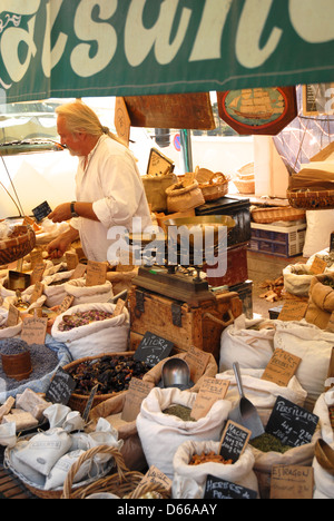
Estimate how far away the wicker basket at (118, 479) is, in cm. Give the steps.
Opposite edges: (63, 484), (169, 484)
True span ≈ 28.1 cm
Span in pixels = 169 − 63 = 106 px
Focal length ≈ 590 px
Depth = focal length × true span ÷ span in pixels = 590 × 28.1 ÷ 106 = 156.4 cm
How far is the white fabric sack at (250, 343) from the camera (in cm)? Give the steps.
Opposite edges: (242, 315), (242, 369)
True span ≈ 19.7 cm
Span in pixels = 369 − 315 = 54 px
Depth = focal length × true span ÷ span in pixels = 590 × 19.7 ÷ 54 = 215.2 cm
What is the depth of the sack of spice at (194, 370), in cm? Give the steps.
Opposite edges: (143, 381), (212, 355)
True span ≈ 25.8 cm
Span in pixels = √((212 − 143)² + (381 − 355)²) = 74 px
Depth = focal length × true span ÷ span in pixels = 590 × 25.8 ÷ 74 = 205.7 cm
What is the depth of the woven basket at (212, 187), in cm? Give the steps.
Opposite edges: (205, 168), (205, 202)
True span ≈ 28.2 cm
Span in pixels = 202 − 168 = 34 px
Depth = focal length × true span ÷ span in pixels = 590 × 28.2 ÷ 34 = 489.4 cm
